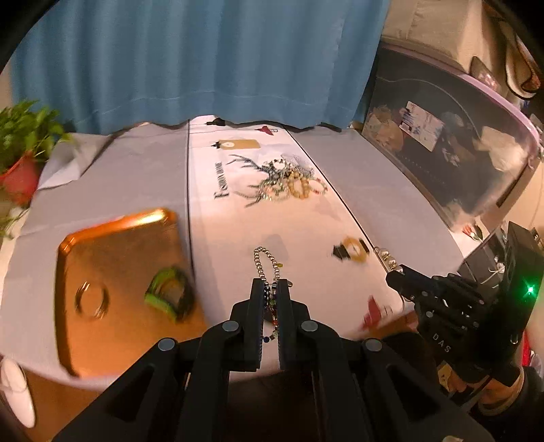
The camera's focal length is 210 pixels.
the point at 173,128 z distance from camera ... 56.1 cm
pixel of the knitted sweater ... no knitted sweater visible
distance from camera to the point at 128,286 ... 24.6 cm
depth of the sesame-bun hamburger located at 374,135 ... not found
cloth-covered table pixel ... 357,177
